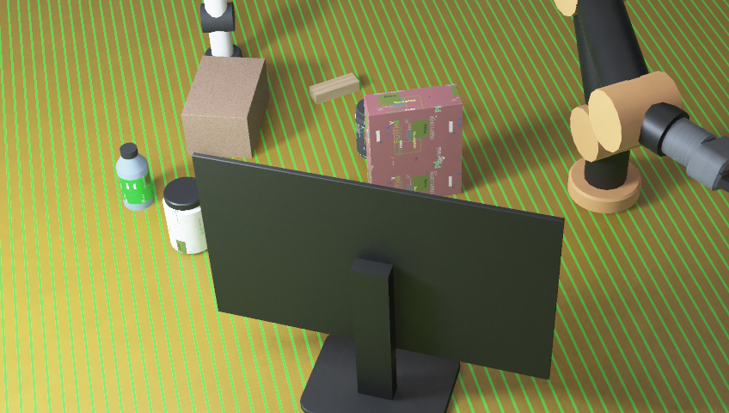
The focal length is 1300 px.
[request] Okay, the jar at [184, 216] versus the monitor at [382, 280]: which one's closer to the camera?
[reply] the monitor
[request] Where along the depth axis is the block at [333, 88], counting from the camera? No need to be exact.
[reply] ~2.5 metres
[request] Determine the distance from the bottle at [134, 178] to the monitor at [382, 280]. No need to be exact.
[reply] ~0.7 metres
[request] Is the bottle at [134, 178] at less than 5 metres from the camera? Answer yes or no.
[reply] yes
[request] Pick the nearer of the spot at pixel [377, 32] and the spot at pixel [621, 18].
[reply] the spot at pixel [621, 18]
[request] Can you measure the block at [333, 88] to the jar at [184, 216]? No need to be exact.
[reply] ~0.5 metres
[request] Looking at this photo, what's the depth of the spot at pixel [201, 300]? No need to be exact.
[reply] ~2.2 metres
